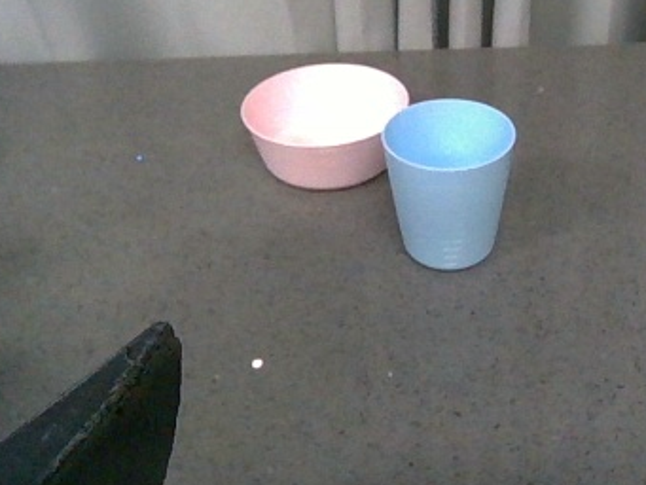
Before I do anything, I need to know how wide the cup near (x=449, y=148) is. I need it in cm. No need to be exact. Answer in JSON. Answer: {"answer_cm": 6}
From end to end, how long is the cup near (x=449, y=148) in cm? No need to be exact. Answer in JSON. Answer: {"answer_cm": 10}
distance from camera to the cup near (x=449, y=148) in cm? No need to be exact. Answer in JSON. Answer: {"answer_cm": 47}
